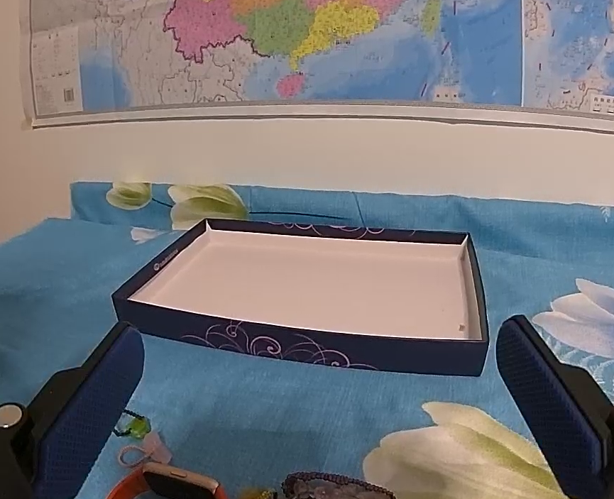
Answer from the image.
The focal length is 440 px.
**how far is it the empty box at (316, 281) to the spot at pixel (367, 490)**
~0.235 m.

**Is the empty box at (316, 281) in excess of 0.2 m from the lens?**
Yes.

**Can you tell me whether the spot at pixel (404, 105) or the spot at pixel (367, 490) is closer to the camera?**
The spot at pixel (367, 490).

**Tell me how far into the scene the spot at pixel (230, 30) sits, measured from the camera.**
~0.493 m.

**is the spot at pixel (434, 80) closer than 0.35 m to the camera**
No.

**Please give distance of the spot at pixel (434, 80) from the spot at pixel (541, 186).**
~0.181 m.

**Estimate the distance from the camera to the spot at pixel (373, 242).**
~0.453 m.

